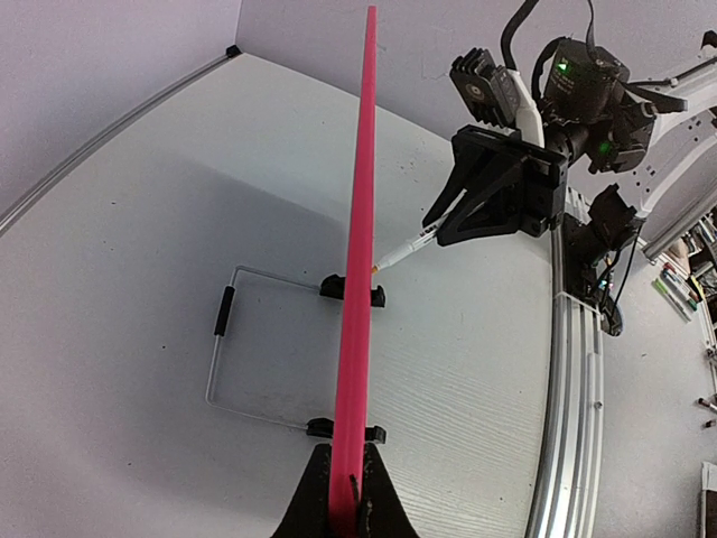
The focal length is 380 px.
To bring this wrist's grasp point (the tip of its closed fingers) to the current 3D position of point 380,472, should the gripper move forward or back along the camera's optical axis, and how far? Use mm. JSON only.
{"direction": "back", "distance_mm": 18}

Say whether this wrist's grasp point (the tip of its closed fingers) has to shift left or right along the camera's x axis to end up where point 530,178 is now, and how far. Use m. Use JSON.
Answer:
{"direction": "right", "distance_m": 0.137}

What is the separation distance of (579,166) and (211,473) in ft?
2.713

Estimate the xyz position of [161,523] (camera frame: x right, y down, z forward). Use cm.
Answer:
(-16.1, 22.5, 24.8)

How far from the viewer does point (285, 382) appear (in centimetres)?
35.8

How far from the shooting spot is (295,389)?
35.8cm

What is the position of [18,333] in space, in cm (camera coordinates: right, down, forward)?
(-34.8, 7.5, 29.2)

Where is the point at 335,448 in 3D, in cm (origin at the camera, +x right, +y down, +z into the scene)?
(-0.3, 3.9, 7.3)

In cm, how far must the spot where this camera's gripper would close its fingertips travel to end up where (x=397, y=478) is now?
28.7

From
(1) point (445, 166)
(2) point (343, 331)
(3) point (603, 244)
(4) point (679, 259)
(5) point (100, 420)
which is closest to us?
(2) point (343, 331)

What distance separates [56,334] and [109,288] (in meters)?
0.079

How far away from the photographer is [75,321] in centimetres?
32.4

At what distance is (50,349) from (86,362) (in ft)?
0.151

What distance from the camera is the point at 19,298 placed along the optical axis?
0.312 meters

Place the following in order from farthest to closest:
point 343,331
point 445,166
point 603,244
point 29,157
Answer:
1. point 445,166
2. point 603,244
3. point 29,157
4. point 343,331

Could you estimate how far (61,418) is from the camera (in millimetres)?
267

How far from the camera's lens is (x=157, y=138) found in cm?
50.4

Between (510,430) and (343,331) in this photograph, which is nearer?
(343,331)

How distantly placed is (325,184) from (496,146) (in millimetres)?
304

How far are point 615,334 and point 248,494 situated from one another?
588mm

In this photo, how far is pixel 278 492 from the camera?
295 millimetres

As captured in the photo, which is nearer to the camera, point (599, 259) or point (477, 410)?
point (477, 410)

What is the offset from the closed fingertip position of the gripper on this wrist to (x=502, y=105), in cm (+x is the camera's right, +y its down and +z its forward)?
(10.1, -15.5, 13.1)

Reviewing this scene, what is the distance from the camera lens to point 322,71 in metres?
0.739

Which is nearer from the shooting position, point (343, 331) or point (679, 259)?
point (343, 331)

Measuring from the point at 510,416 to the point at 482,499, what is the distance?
0.353ft

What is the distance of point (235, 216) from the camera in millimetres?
458
